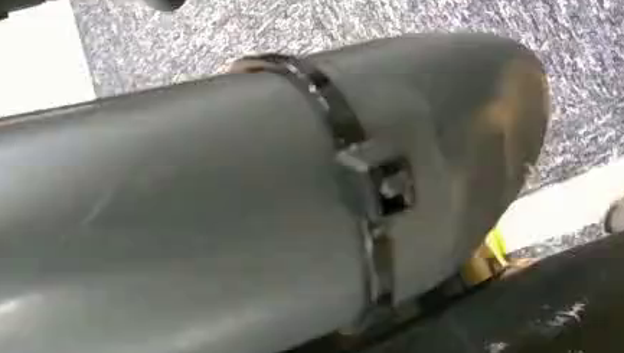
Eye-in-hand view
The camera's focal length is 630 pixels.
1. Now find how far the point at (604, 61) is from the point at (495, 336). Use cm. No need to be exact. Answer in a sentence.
A string stretched from the point at (495, 336) to the point at (604, 61) would measure 52 cm.
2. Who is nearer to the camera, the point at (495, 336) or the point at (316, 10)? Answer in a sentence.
The nearer to the camera, of the point at (495, 336) and the point at (316, 10), is the point at (495, 336).
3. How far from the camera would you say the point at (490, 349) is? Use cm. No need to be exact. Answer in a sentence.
From where the picture was taken, the point at (490, 349) is about 8 cm away.
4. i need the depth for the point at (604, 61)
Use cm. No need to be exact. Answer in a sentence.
Measured from the camera, the point at (604, 61) is 54 cm away.
